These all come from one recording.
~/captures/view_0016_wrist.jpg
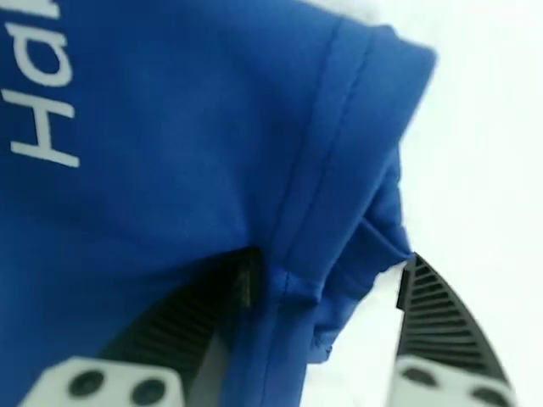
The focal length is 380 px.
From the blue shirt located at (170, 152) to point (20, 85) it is 0.042 meters.
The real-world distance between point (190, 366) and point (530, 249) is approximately 0.103 meters.
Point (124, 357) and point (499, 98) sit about 0.108 meters from each other.
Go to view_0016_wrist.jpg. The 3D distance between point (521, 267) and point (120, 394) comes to 0.116 meters.
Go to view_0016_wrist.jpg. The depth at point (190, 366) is 0.080 meters.
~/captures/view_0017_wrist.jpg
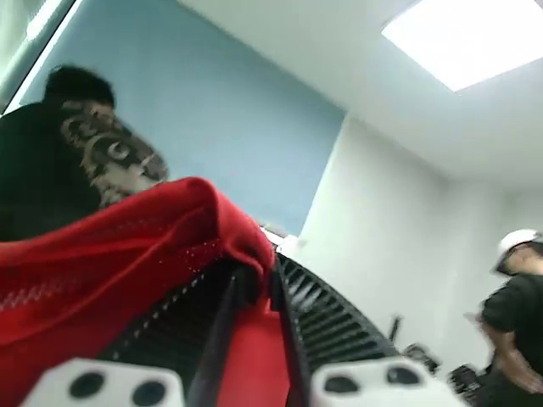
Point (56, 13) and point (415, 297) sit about 2.748 meters from each other.
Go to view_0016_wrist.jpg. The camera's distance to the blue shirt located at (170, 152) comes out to 0.107 meters.
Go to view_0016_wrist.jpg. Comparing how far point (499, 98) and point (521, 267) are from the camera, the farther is point (521, 267).
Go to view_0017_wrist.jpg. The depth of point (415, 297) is 2.689 meters.
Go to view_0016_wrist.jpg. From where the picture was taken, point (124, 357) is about 0.081 meters away.
